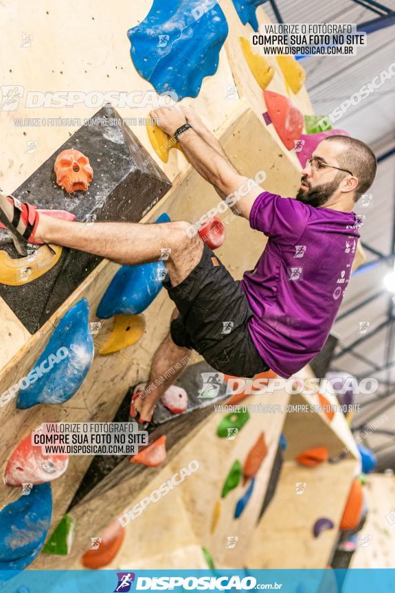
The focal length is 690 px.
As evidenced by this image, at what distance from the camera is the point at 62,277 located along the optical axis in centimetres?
247

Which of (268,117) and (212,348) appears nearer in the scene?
(212,348)

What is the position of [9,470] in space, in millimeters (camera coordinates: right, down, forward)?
(-756, 700, 2778)

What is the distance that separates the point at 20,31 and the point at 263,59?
145cm

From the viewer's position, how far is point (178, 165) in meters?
2.89

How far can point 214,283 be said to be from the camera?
2639 millimetres

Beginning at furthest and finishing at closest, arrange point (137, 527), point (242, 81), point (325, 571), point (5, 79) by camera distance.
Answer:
point (325, 571)
point (137, 527)
point (242, 81)
point (5, 79)

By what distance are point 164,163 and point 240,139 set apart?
49 cm

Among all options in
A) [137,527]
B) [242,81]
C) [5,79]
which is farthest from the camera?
[137,527]

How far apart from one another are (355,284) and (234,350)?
6.48m

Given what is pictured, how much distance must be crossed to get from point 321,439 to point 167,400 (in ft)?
8.63

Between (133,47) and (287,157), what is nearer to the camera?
(133,47)

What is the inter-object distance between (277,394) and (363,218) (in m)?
2.29

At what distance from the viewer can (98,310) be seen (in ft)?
9.34

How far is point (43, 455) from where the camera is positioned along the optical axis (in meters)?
2.80

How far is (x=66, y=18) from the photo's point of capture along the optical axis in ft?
8.64

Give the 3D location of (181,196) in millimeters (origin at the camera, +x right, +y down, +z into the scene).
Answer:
(-69, -441, 3029)

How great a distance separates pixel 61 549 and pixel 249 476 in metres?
1.72

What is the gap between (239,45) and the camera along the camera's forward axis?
11.1 feet

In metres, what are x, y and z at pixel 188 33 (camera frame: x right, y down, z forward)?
(-0.04, -1.09, 2.86)

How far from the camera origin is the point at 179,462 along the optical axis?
4294 millimetres

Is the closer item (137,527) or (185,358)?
(185,358)

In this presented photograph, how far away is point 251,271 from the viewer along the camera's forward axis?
2943 millimetres
